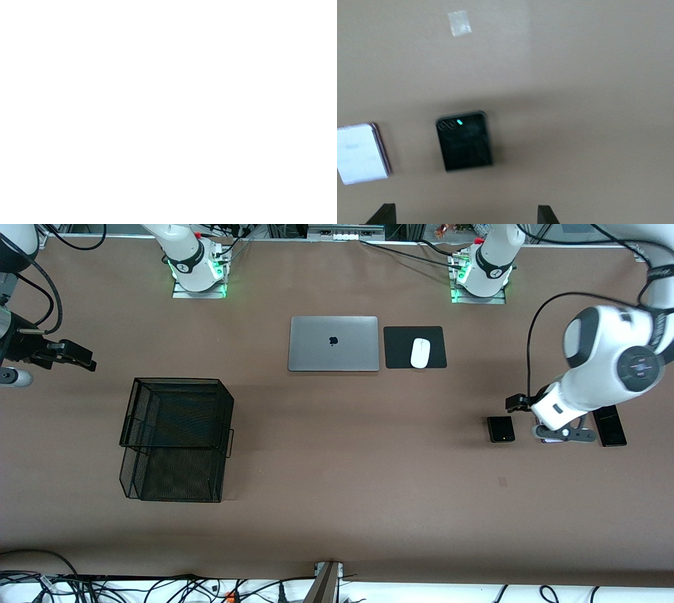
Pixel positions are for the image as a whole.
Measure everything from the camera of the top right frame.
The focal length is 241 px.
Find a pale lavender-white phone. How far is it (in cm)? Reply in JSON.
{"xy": [357, 153], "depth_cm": 35.1}
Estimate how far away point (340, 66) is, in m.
0.335
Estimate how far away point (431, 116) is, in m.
0.349
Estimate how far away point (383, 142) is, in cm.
36.1
